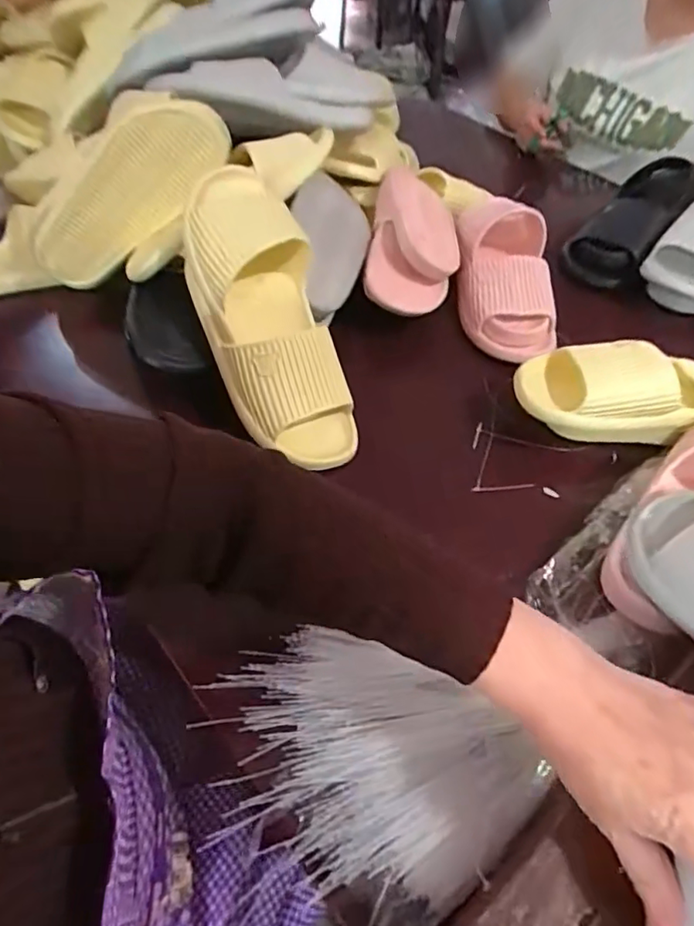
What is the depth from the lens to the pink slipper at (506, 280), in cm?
71.1
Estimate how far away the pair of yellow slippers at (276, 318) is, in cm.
54.1
